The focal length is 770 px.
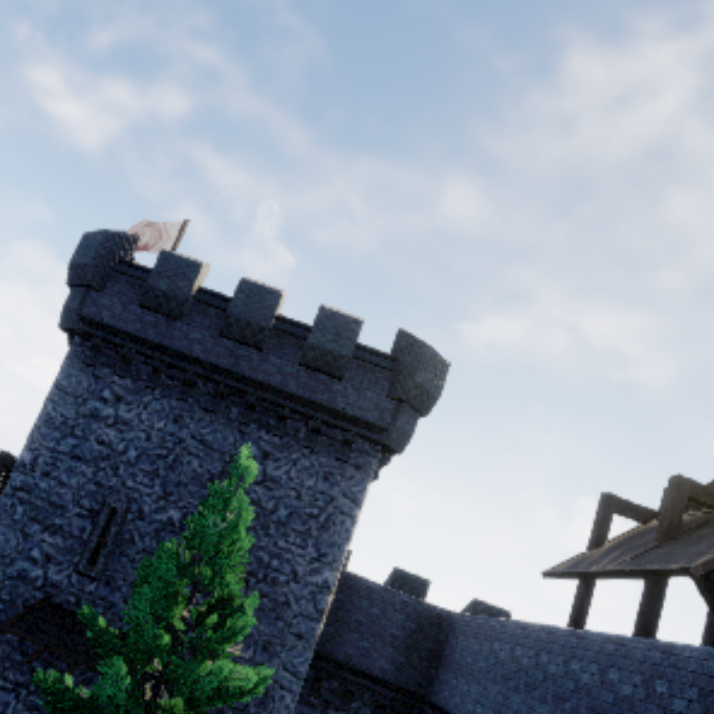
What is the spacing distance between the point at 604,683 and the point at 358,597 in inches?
449

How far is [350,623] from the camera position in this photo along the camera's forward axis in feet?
77.8

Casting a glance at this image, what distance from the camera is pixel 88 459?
21.5 metres

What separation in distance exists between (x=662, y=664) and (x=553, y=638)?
4188mm

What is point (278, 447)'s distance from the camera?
73.7 ft

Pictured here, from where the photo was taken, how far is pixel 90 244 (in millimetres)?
22624

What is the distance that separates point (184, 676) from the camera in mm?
12464

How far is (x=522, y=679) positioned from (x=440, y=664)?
260 inches

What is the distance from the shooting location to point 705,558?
12.5m

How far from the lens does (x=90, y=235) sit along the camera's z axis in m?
22.9

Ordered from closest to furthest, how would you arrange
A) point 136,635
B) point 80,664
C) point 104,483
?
point 136,635, point 80,664, point 104,483

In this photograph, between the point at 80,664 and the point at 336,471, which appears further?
the point at 336,471

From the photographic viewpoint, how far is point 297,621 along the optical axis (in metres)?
21.2

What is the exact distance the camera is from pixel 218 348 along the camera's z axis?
22.5 meters

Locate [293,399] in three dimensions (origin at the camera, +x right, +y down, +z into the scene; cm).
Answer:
(-202, 129, 2248)

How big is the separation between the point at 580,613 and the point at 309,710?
9.77 meters

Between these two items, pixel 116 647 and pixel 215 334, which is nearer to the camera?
pixel 116 647

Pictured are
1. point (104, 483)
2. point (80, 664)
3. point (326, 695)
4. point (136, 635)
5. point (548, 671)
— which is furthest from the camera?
point (326, 695)

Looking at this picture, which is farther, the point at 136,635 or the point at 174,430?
the point at 174,430

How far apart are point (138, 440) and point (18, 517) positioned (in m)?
4.05

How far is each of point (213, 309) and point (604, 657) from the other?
13944mm

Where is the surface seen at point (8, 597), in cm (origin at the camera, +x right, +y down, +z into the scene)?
(-974, 673, 2013)

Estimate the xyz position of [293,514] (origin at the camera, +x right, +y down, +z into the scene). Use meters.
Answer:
(-1.97, 4.56, 21.97)
